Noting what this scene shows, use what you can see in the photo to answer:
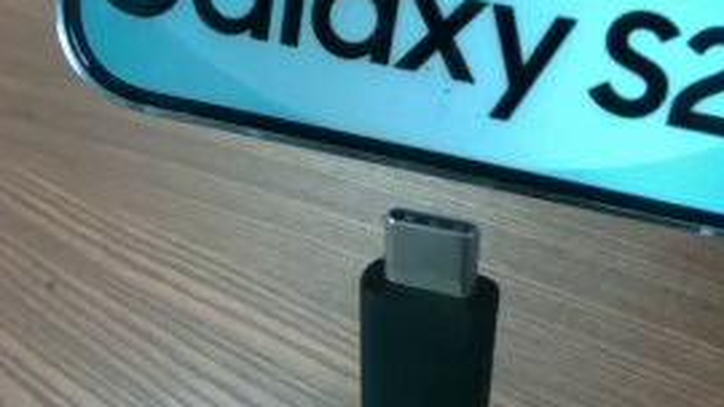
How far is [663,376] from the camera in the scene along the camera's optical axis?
296mm

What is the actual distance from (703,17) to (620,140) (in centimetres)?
1.1

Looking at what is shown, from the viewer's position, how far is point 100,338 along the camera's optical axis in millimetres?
424

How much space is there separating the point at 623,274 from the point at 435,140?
0.842 ft

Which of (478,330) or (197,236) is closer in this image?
(478,330)

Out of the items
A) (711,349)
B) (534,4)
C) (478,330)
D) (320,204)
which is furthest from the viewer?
(320,204)

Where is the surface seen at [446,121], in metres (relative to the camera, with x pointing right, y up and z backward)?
(0.007, 0.006, -0.068)

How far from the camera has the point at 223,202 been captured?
399 millimetres

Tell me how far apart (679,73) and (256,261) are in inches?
13.09

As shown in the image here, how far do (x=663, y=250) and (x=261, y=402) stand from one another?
18.0 centimetres

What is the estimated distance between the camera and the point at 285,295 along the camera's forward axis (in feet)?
1.236

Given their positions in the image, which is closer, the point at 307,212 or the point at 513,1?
the point at 513,1

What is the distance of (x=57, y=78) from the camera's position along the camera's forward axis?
0.463 m

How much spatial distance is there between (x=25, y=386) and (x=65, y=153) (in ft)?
0.388

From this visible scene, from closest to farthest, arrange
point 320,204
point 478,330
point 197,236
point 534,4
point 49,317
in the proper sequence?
point 534,4 → point 478,330 → point 320,204 → point 197,236 → point 49,317

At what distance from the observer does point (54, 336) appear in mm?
439

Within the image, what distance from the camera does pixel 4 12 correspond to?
0.492 meters

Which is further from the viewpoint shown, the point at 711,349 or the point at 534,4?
the point at 711,349

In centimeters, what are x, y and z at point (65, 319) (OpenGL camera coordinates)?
(-14.4, -5.7, -43.7)

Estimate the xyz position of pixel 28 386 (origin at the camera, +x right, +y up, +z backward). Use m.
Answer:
(-0.165, -0.091, -0.443)

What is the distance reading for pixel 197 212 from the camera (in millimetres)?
406

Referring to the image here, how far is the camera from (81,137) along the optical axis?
1.471ft

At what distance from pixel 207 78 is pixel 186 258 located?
343mm
